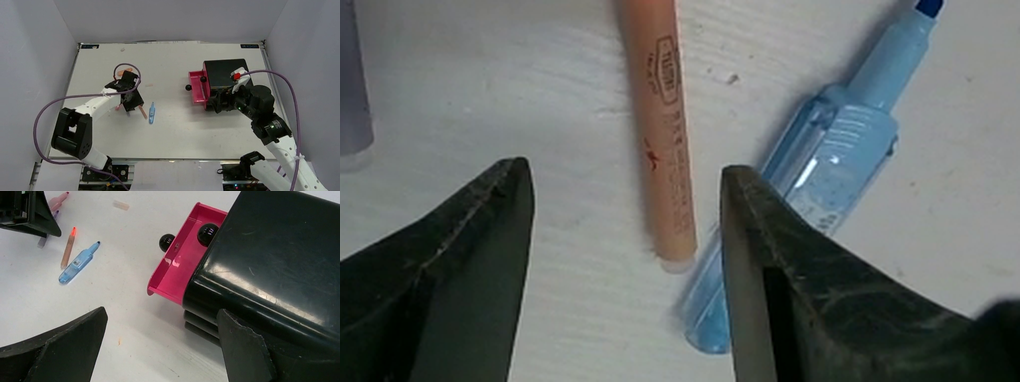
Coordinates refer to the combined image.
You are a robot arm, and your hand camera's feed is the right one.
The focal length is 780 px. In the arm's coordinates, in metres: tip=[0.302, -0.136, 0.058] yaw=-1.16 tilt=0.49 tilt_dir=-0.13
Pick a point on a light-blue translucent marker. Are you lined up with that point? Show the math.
Light-blue translucent marker: pixel (818, 174)
Spot straight below the gripper: (585, 86)
Offset right in the picture ≈ 0.056 m
Offset up in the picture ≈ -0.026 m
Picture right, in the arm's axes = (cos(yaw), sin(yaw)) = (cos(-1.16), sin(-1.16)) = (0.399, -0.917)
Picture up, in the arm's axes = (-sin(yaw), cos(yaw)) = (0.917, 0.399)
Move = offset right * picture right + offset up * picture up = 0.056 * (0.399, -0.917) + (-0.026) * (0.917, 0.399) = (-0.001, -0.062) m
Goal = tip + move = (0.302, -0.136) + (-0.001, -0.062) = (0.301, -0.198) m
Length of the move = sqrt((-0.001)^2 + (-0.062)^2) = 0.062 m
Lined up (within 0.02 m)? 0.062 >= 0.02, so no
